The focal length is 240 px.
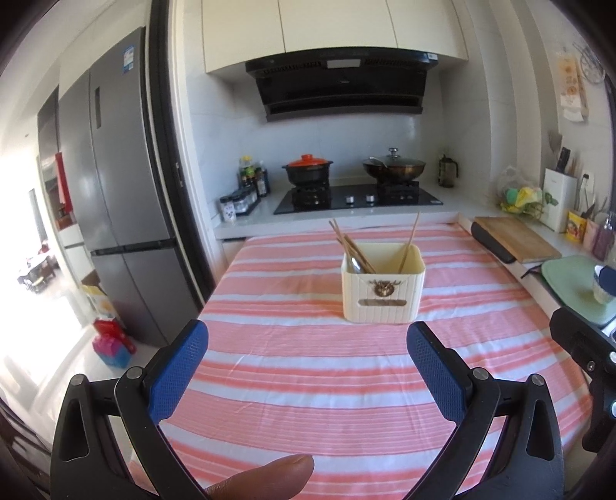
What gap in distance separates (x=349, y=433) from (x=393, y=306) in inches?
10.04

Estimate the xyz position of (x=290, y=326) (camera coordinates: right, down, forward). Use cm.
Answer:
(-3.3, 15.5, 49.4)

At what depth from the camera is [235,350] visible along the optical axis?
0.445 m

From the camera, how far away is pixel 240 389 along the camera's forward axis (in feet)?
1.178

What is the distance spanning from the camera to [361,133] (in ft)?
4.064

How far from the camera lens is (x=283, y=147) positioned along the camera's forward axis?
131.2 cm

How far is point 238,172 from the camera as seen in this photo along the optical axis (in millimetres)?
1252

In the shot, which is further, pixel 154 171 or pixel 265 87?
pixel 265 87

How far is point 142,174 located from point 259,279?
0.705 m

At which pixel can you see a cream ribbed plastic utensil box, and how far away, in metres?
(383, 287), 0.418 metres

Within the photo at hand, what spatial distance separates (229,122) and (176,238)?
700mm

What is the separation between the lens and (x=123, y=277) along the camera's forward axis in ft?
3.572

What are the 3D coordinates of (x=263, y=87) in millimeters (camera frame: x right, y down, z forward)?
(-217, -850, 981)

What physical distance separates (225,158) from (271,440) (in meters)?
1.173

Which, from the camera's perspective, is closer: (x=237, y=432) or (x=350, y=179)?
(x=237, y=432)

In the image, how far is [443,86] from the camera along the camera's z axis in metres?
0.978

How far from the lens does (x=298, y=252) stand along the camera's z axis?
2.566ft

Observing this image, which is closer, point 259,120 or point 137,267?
point 137,267

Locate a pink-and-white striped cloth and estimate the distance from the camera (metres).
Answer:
(308,369), 0.391 metres
